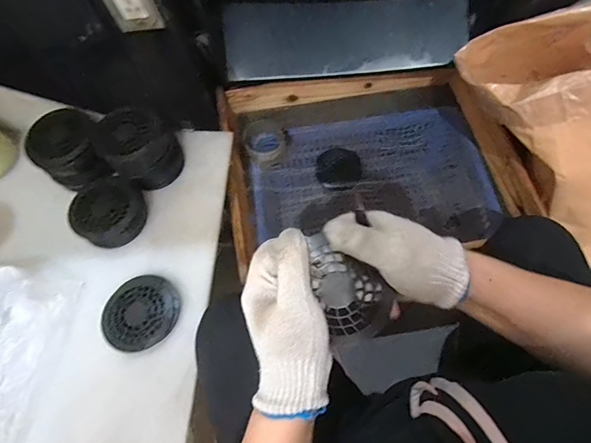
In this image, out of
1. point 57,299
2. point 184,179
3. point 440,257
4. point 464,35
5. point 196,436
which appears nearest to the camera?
point 440,257

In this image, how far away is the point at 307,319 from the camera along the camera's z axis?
0.294 meters

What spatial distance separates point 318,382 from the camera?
0.998 feet

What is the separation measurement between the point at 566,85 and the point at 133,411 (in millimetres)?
732

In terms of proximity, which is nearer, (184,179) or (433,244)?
(433,244)

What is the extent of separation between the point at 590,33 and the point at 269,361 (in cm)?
73.7

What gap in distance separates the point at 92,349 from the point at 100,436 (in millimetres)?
106

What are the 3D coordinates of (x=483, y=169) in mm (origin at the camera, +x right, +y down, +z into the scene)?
(396, -109, 762)

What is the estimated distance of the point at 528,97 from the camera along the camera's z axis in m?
0.544

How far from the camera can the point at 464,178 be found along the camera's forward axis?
77.5 centimetres

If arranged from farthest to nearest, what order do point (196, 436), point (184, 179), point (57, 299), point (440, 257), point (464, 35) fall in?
point (464, 35) > point (184, 179) > point (57, 299) > point (196, 436) > point (440, 257)

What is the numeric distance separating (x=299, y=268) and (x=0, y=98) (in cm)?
58.7

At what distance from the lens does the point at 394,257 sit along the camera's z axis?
307 millimetres

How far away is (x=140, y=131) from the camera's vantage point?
0.588 m

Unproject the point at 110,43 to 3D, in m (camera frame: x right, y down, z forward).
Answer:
(-0.307, -0.297, 0.652)

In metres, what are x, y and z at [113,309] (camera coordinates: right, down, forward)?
(-0.254, 0.123, 0.552)

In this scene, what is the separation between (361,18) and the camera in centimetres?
75.8

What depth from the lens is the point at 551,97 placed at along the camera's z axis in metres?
0.513

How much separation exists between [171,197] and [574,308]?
1.858ft

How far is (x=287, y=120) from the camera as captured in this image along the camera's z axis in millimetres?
884

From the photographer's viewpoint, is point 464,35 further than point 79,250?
Yes

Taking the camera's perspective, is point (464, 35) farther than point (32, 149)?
Yes

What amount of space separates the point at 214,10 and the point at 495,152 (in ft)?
2.003
